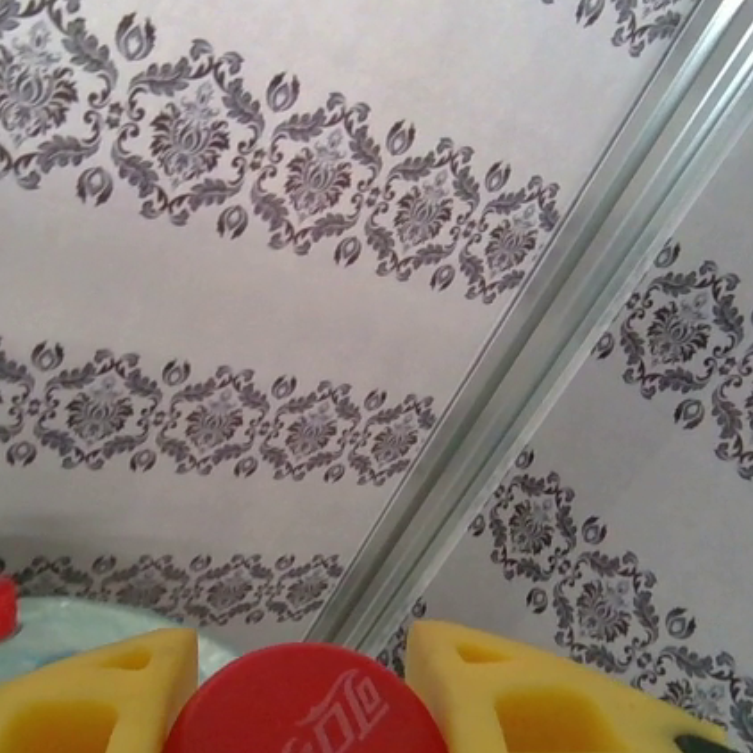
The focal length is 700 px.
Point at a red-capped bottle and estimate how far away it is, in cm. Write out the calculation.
Pixel: (304, 734)
Edges: (173, 728), (436, 728)
Apparent size = 436 - 173 = 263 px
Real size ≈ 2.6 cm
Distance from the camera = focal length × real size / apparent size = 700 × 2.6 / 263 = 6.9 cm
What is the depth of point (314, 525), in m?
0.446
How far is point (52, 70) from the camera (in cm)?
23.8
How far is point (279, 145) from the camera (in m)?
0.285
